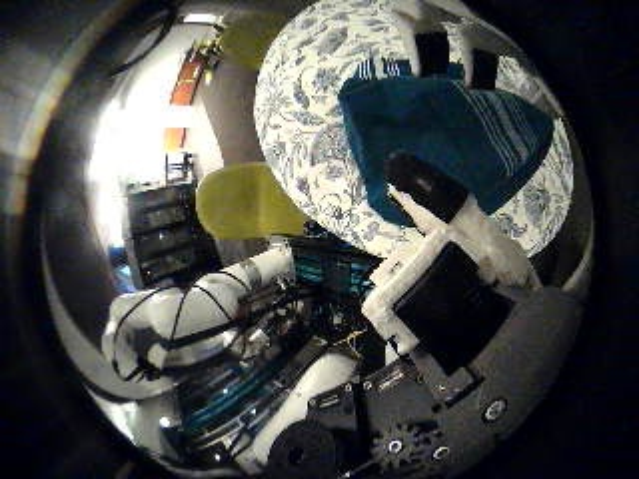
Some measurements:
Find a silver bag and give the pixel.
Not visible
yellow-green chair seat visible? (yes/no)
Yes
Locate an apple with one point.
Not found
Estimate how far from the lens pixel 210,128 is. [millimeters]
~2101 mm
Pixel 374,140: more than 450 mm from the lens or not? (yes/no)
No
